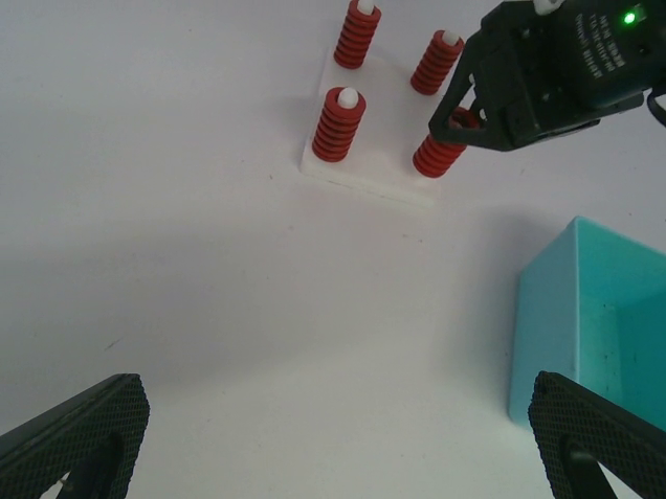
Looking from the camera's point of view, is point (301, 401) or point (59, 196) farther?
point (59, 196)

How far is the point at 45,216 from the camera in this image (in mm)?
266

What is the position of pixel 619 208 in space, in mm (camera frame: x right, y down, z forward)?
(294, -42, 418)

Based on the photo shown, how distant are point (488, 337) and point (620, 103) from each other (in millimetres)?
176

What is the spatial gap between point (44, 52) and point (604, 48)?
0.386 metres

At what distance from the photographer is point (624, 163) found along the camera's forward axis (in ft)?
1.500

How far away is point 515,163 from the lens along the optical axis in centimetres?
40.9

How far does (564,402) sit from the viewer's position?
79 mm

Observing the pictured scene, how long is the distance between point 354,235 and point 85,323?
19.0 centimetres

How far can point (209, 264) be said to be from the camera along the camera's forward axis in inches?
10.98

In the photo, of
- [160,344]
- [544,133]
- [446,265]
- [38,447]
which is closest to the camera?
[38,447]

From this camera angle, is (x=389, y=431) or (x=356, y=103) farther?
(x=356, y=103)

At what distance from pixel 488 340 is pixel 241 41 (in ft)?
1.134

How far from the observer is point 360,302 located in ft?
0.965

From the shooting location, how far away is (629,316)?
33.3 cm

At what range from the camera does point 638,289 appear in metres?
0.326

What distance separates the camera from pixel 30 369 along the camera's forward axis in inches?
8.80

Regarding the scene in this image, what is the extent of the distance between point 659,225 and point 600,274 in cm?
16.3

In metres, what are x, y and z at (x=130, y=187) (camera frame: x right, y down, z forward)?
(-0.144, -0.044, 0.290)

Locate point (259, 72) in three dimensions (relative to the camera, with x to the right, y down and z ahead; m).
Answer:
(-0.068, -0.162, 0.376)

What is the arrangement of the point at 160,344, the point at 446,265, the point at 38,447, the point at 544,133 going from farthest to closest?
the point at 446,265 → the point at 160,344 → the point at 544,133 → the point at 38,447

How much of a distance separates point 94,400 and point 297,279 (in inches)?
8.33

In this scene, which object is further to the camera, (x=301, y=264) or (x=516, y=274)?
(x=516, y=274)
